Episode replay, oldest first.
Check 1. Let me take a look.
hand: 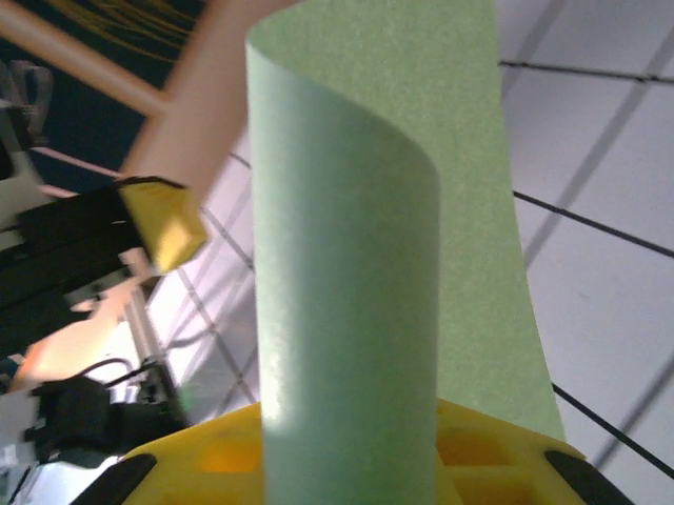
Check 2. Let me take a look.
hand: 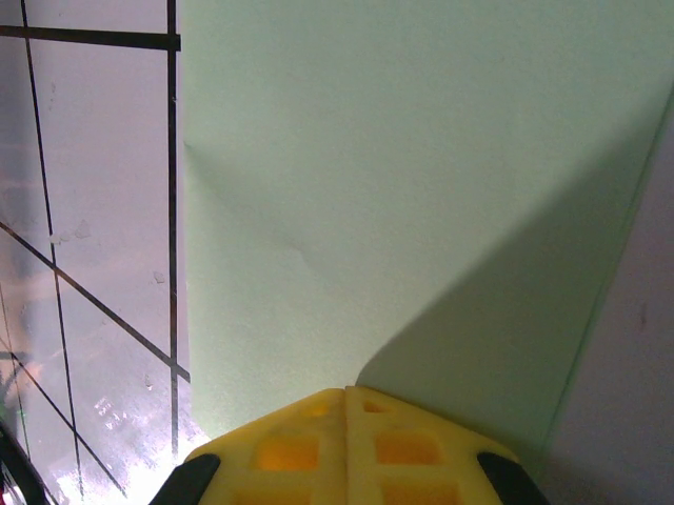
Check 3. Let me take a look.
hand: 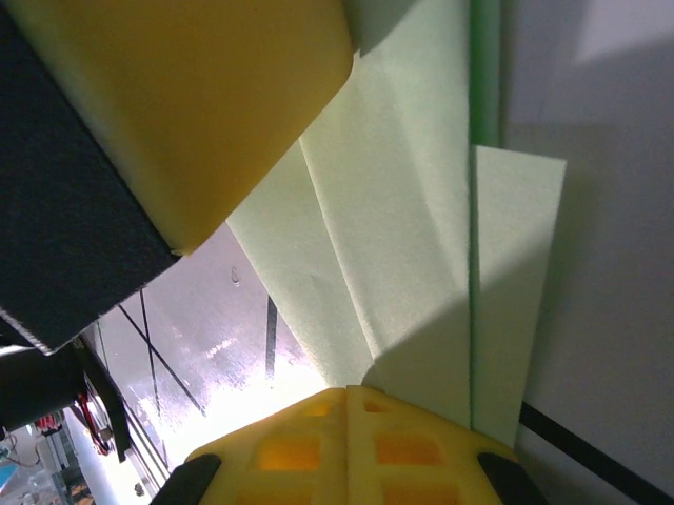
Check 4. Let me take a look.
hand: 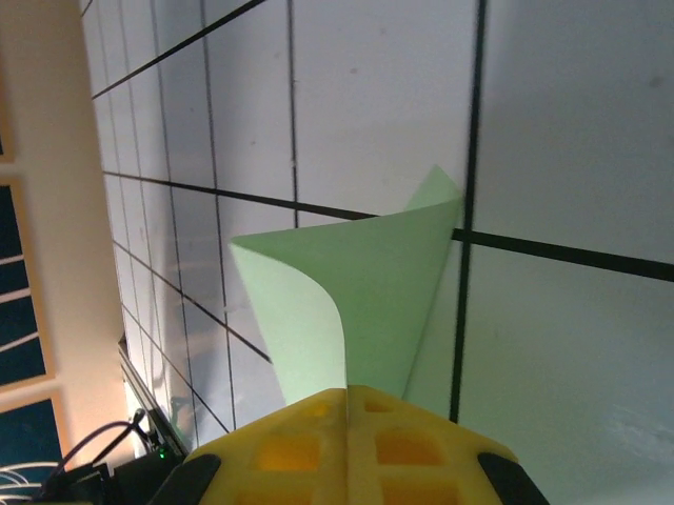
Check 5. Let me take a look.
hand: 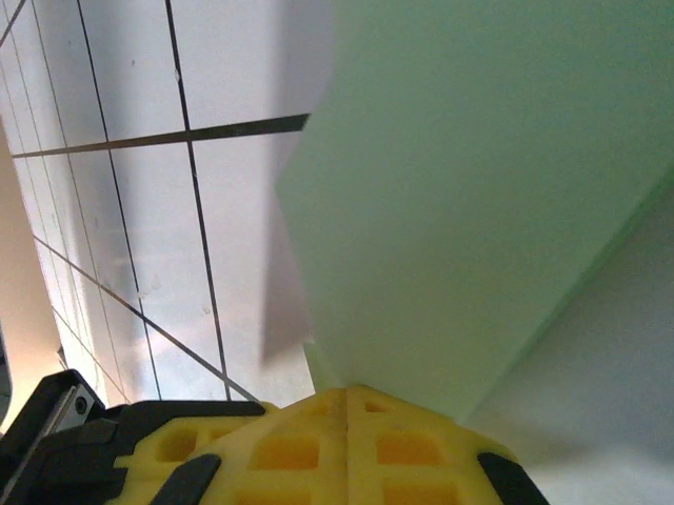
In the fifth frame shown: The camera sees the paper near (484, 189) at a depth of 7 cm.
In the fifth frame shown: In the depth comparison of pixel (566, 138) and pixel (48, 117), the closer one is pixel (566, 138).
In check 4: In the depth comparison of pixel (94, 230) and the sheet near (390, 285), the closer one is the sheet near (390, 285).
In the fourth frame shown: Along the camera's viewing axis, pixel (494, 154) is 12 cm out.
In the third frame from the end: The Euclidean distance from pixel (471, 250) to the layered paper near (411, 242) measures 1 cm.
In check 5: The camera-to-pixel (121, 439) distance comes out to 11 cm.
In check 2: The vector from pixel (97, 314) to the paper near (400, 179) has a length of 16 cm.
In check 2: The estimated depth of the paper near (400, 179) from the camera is 7 cm.
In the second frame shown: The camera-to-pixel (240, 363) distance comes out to 12 cm.
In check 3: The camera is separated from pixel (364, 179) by 7 cm.
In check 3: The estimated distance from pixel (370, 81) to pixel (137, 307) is 18 cm.
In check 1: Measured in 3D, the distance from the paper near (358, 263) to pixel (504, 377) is 10 cm.
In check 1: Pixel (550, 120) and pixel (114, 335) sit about 77 cm from each other.
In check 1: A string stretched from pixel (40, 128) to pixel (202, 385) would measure 43 cm.
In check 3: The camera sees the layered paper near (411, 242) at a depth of 7 cm.
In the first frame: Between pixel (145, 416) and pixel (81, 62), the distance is 49 cm.
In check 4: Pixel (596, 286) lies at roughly 10 cm from the camera.
